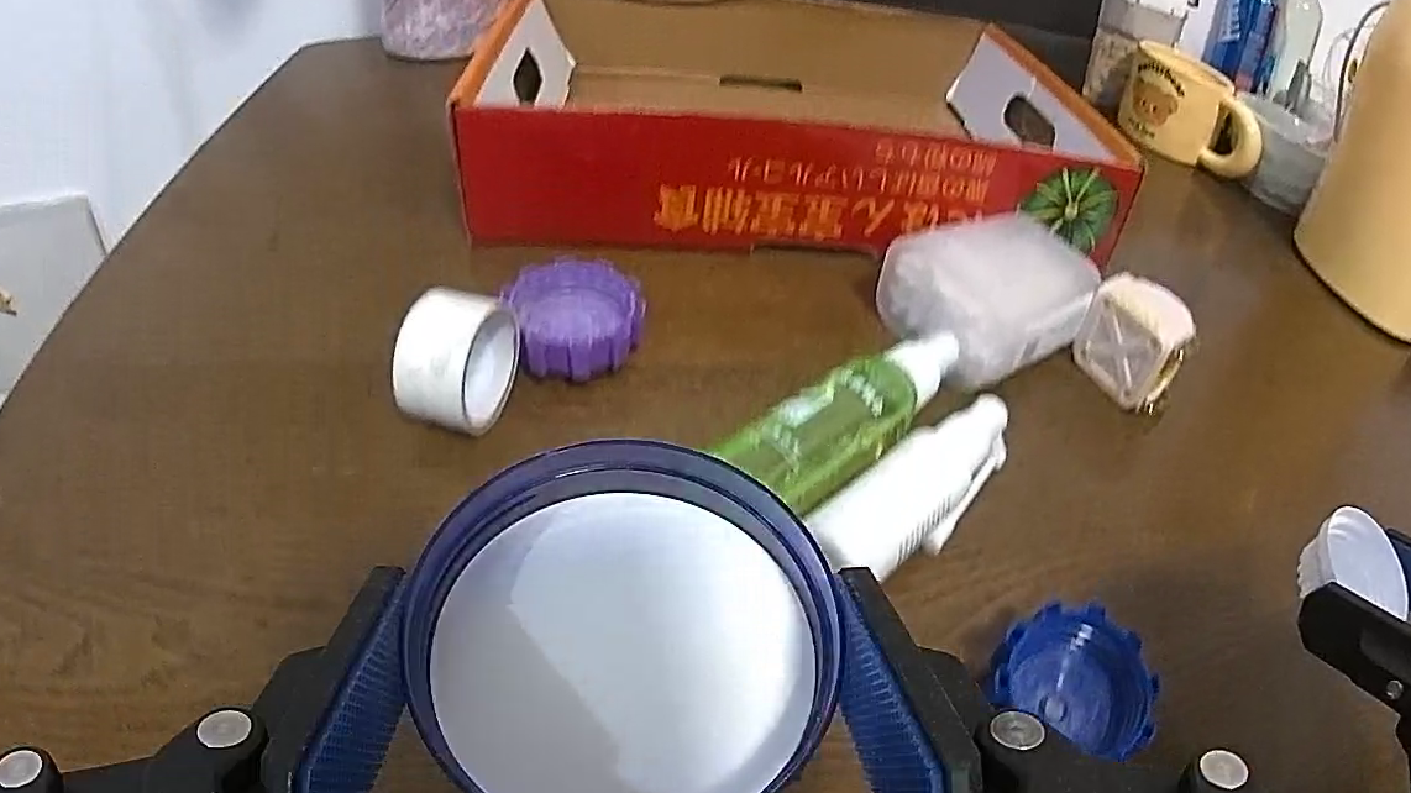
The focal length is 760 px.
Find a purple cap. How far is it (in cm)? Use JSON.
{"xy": [578, 313], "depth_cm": 27.6}
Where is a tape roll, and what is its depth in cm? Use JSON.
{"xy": [455, 357], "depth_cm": 23.1}
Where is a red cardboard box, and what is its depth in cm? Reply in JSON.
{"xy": [634, 122], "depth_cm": 29.5}
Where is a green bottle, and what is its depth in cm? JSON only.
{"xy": [825, 435], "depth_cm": 21.9}
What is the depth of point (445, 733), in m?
0.10
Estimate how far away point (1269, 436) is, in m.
0.26
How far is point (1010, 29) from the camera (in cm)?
50.0
